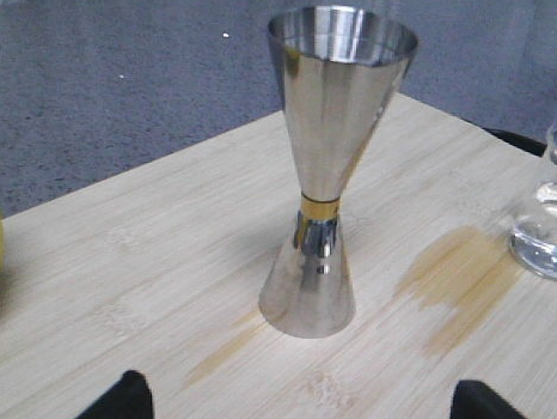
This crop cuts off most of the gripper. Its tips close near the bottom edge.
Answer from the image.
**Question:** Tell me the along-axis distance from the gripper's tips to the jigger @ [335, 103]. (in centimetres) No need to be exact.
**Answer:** 8

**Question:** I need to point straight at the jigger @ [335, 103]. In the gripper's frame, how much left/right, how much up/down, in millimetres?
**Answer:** 10 to the right and 52 up

